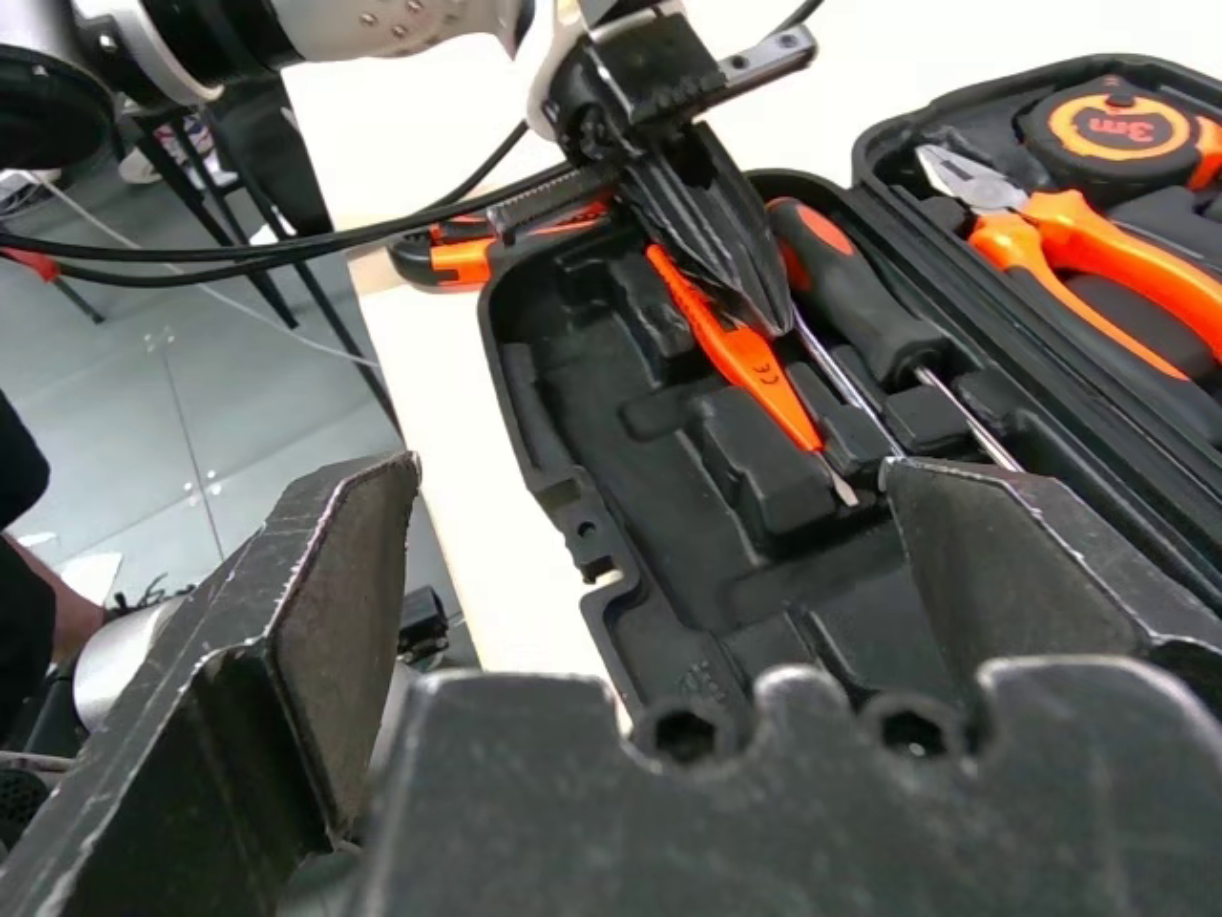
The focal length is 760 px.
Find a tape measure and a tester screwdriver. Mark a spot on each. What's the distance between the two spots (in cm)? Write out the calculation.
Tape measure: at (1114, 142), depth: about 26.5 cm
Tester screwdriver: at (833, 281), depth: about 24.5 cm
Difference across the image: about 11.8 cm
Depth difference = 26.5 - 24.5 = 2.0 cm
Total distance = sqrt(difference across the image^2 + depth difference^2) = sqrt(11.8^2 + 2.0^2) = 12.0 cm
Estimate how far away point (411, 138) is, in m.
0.395
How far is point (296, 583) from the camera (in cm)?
6.5
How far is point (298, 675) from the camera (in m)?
0.063
